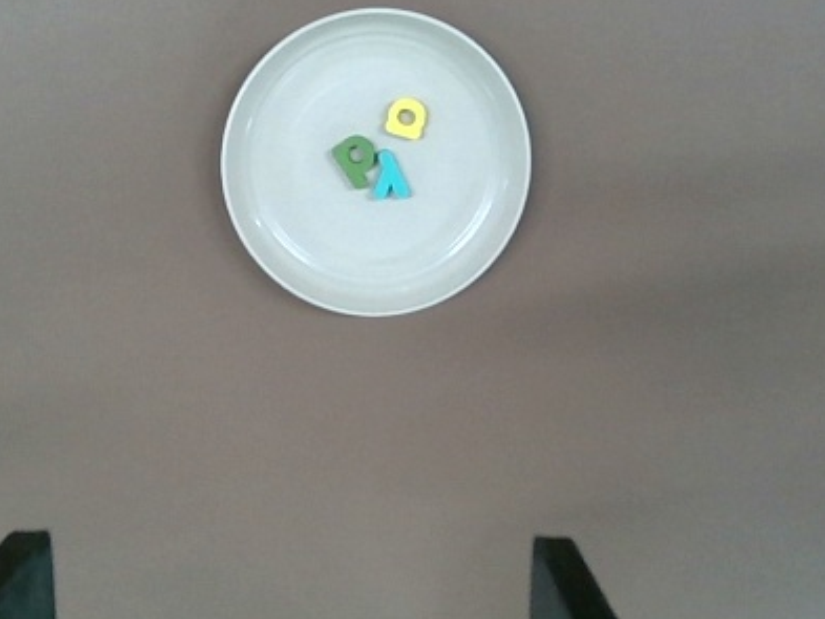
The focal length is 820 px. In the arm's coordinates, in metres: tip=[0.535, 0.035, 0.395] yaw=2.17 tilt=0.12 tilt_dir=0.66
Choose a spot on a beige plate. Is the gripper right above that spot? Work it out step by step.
Beige plate: at (286, 246)
Spot straight below the gripper: (327, 212)
Offset right in the image: about -0.028 m
Offset up in the image: about -0.022 m
Image right, in the arm's axes = (cos(yaw), sin(yaw)) = (cos(2.17), sin(2.17)) = (-0.564, 0.826)
Image up, in the arm's axes = (-sin(yaw), cos(yaw)) = (-0.826, -0.564)
Move = offset right * image right + offset up * image up = -0.028 * (-0.564, 0.826) + (-0.022) * (-0.826, -0.564) = (0.034, -0.011) m
New position = tip + move = (0.535, 0.035) + (0.034, -0.011) = (0.569, 0.024) m
Distance to move = sqrt(0.034^2 + (-0.011)^2) = 0.036 m
Lined up (within 0.02 m)? 0.036 >= 0.02, so no
